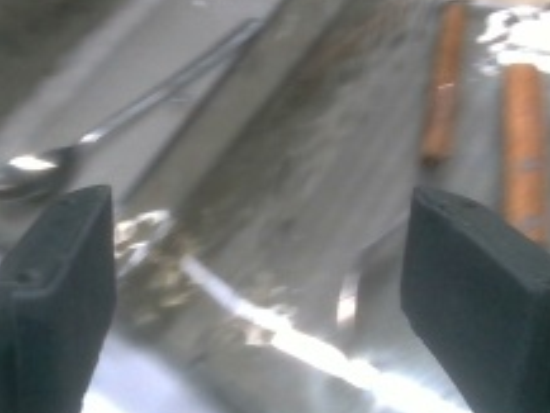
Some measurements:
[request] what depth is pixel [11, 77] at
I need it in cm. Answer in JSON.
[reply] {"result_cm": 35.4}
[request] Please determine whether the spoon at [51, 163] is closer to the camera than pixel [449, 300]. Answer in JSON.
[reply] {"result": false}
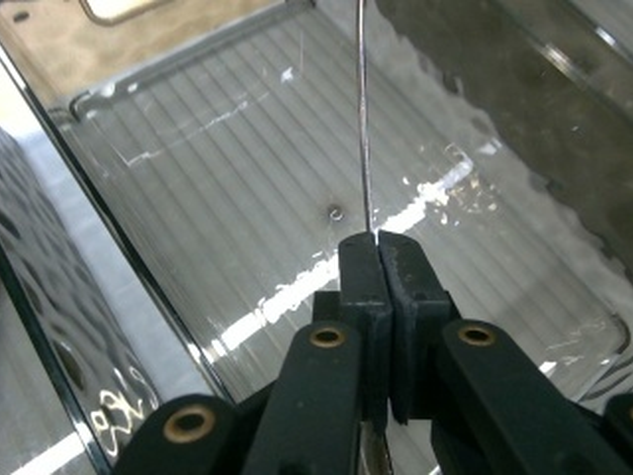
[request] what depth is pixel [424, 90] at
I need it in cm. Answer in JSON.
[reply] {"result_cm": 22.9}
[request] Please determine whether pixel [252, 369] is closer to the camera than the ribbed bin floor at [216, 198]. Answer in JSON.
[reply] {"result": true}
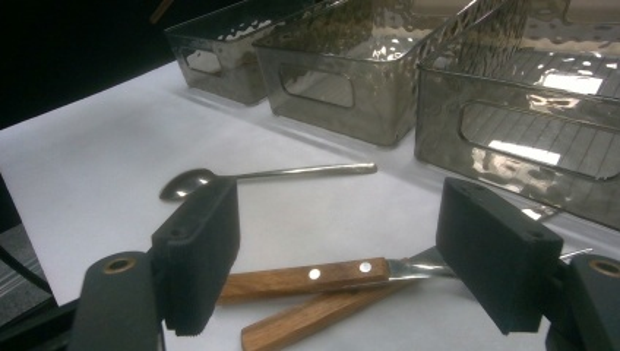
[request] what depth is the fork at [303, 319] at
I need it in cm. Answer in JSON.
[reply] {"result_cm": 15.9}
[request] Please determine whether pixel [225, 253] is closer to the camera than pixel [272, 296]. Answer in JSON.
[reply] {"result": true}
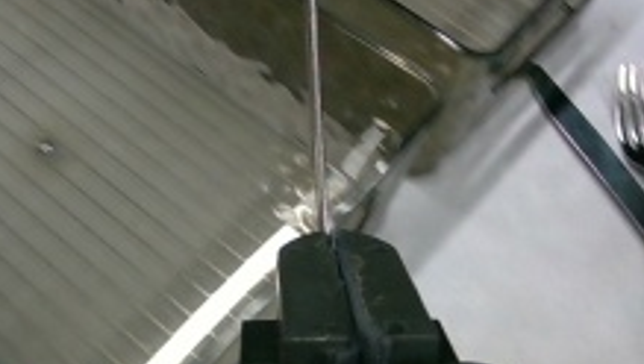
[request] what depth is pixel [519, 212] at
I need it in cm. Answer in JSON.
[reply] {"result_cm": 28.2}
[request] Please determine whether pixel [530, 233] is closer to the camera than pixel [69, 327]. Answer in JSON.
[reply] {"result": false}
